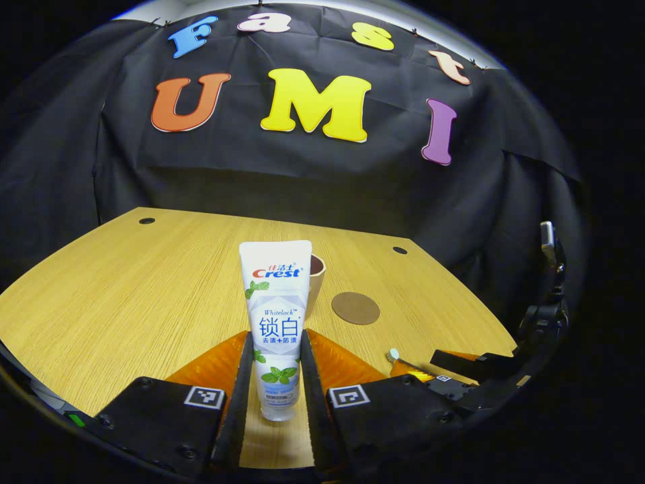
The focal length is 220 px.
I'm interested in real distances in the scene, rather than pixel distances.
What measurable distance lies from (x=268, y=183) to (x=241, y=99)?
34.1 cm

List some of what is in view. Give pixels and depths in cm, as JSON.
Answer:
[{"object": "upright toothpaste tube", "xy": [277, 323], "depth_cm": 11.6}, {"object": "worktop", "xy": [118, 302], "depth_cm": 19.2}]

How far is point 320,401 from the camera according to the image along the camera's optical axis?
2.54 inches

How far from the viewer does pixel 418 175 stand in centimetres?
68.6

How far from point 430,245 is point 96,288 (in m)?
1.017

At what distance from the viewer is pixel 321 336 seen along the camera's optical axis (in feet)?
0.431

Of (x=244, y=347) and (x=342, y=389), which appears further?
(x=244, y=347)

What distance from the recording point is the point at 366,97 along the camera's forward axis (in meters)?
0.553

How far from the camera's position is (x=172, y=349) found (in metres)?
0.171

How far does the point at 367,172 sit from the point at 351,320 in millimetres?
534

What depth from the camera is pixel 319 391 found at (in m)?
0.072

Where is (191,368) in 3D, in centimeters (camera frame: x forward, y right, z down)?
(7.4, -6.1, 7.3)

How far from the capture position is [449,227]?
783 millimetres

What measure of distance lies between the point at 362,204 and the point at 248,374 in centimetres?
67.4

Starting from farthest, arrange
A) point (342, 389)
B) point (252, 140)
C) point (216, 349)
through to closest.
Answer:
point (252, 140)
point (216, 349)
point (342, 389)

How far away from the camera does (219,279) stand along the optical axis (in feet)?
1.079

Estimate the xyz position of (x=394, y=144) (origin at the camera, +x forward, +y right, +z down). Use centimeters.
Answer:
(63.2, 26.1, -36.4)

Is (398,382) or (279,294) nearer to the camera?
(398,382)
